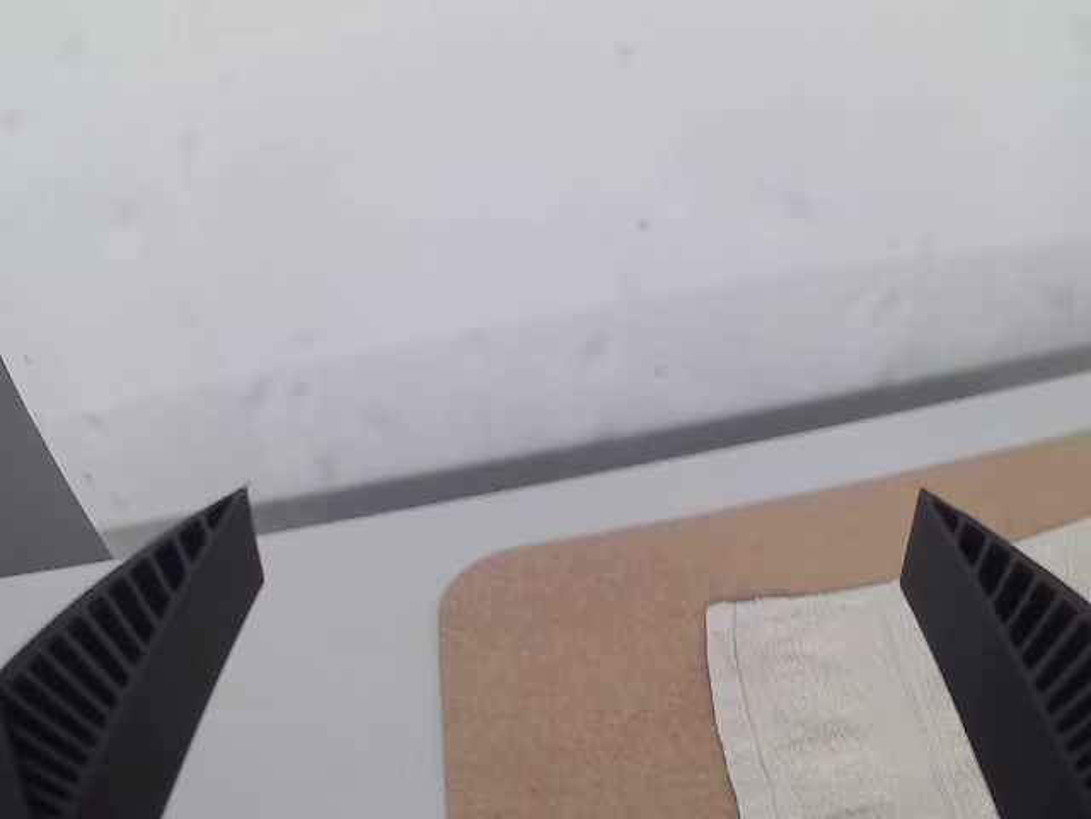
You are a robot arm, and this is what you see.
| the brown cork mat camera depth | 400 millimeters |
